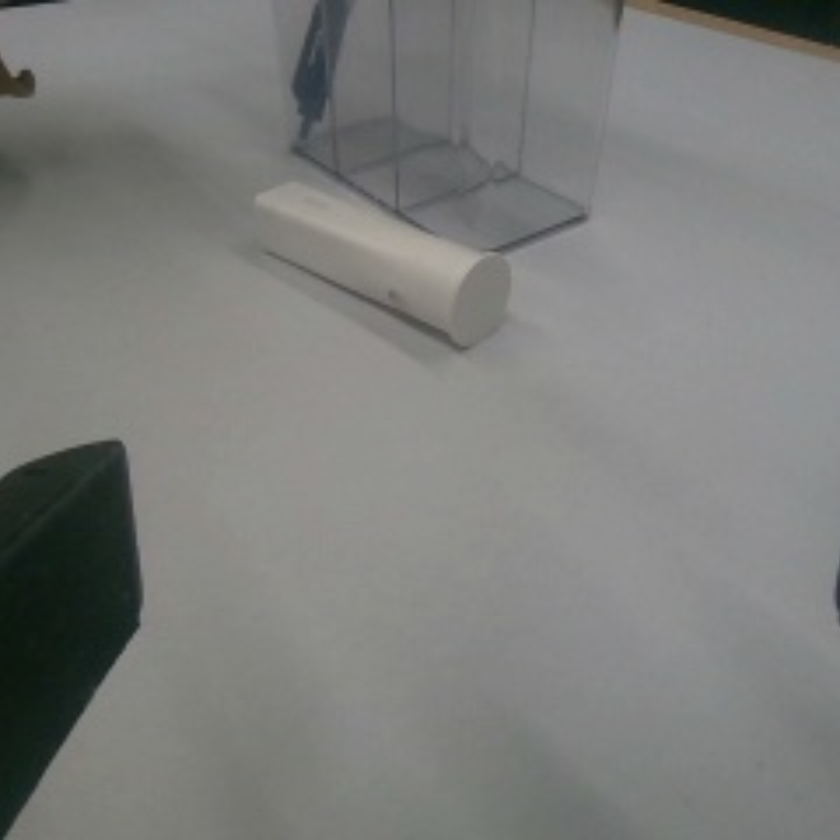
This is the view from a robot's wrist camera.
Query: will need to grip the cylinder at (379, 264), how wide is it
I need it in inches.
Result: Measured across, the cylinder at (379, 264) comes to 0.9 inches.
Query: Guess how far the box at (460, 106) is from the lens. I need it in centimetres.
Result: Looking through the camera, the box at (460, 106) is about 22.8 centimetres away.
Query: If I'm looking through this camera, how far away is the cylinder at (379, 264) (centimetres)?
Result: The range from the camera to the cylinder at (379, 264) is 21.3 centimetres.
